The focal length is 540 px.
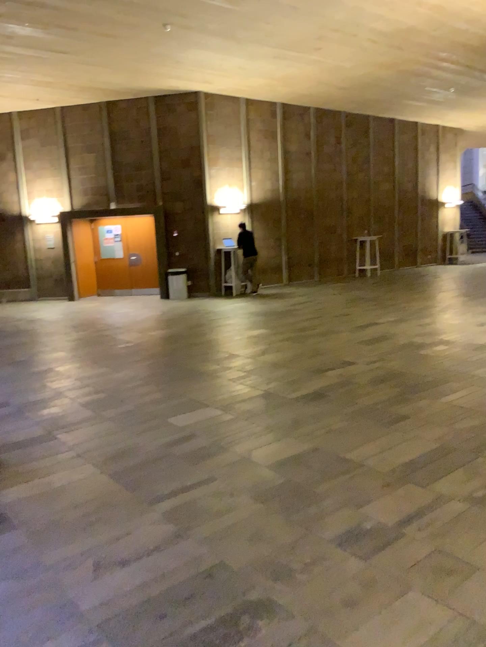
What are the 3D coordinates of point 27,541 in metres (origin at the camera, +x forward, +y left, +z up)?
(2.60, 1.03, -1.08)

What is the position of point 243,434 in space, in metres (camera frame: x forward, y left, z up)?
(3.86, -0.01, -0.85)

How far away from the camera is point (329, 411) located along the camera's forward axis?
4.24m

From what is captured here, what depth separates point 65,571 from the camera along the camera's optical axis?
7.69 feet

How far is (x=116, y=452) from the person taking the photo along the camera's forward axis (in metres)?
3.65

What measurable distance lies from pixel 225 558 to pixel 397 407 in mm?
2315

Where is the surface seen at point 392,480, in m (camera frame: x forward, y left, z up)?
(3.04, -0.85, -0.92)

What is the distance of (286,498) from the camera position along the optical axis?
2906 millimetres

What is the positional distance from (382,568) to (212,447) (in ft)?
5.26

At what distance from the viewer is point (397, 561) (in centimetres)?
231

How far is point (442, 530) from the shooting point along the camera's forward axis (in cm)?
251

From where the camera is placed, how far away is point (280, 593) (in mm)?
2135

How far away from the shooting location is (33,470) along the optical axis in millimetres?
3434

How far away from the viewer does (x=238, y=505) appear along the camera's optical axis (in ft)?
9.36

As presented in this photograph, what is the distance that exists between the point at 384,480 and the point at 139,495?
138cm

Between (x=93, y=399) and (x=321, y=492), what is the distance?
8.64ft
